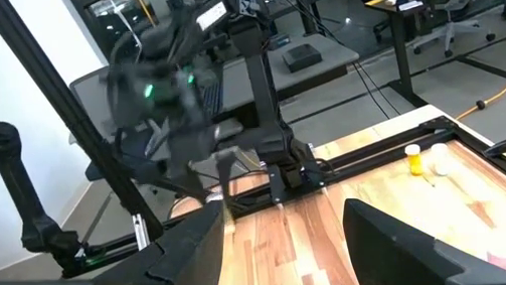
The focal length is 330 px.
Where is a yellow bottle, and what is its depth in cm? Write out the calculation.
Location: (413, 150)
Opposite edges: (411, 144), (415, 175)
Span in the image = √((415 - 411)² + (175 - 144)²) = 31 px
True span ≈ 6.5 cm
Depth = focal length · true span / span in the image = 330 · 6.5 / 31 = 69.2 cm
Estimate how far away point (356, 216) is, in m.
0.093
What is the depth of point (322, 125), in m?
2.826
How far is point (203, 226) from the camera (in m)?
0.081
